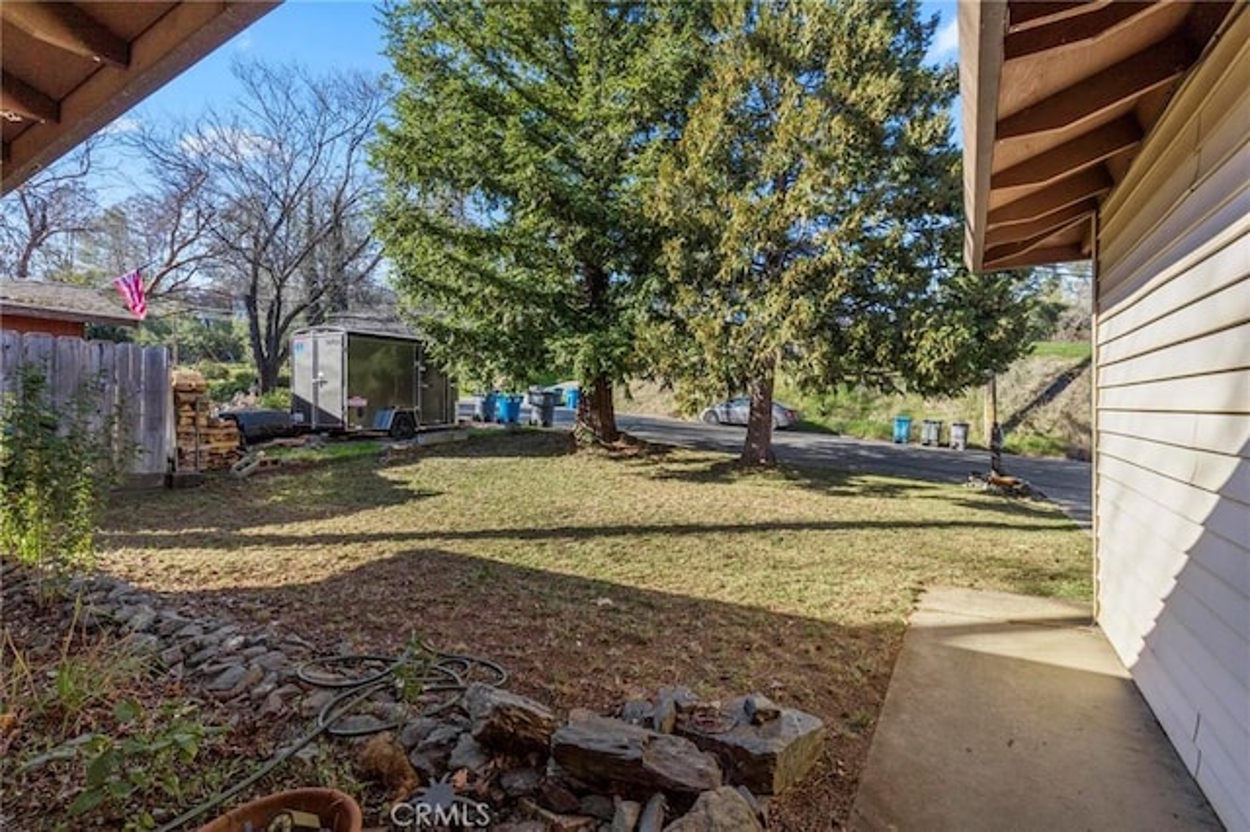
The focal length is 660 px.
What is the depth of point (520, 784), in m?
2.023
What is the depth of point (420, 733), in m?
2.274
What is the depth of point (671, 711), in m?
2.383
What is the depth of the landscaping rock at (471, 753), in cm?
209.8
